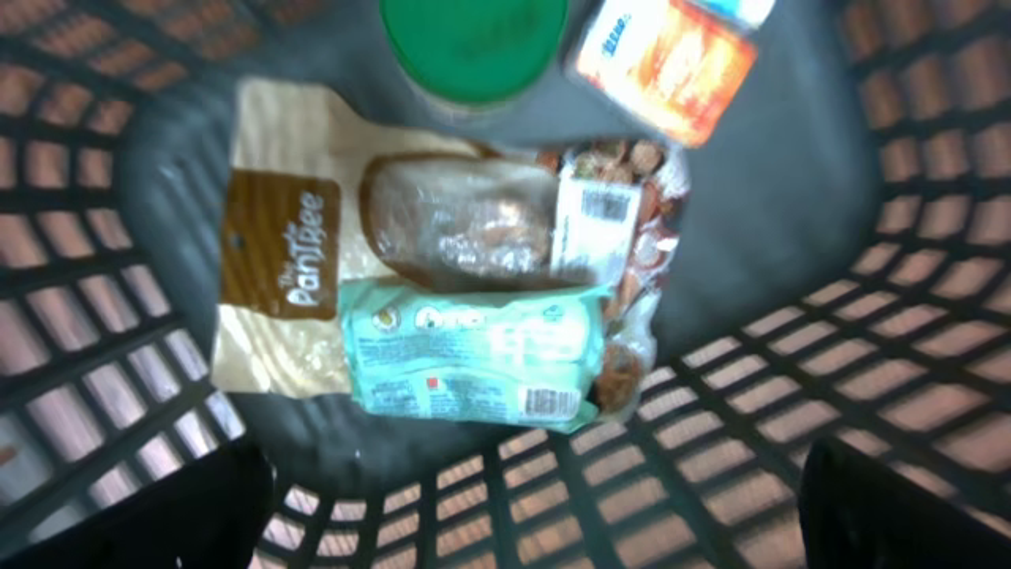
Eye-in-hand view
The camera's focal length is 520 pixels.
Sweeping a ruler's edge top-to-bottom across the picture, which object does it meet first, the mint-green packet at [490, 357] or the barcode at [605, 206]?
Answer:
The barcode.
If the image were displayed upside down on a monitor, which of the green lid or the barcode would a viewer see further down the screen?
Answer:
The green lid.
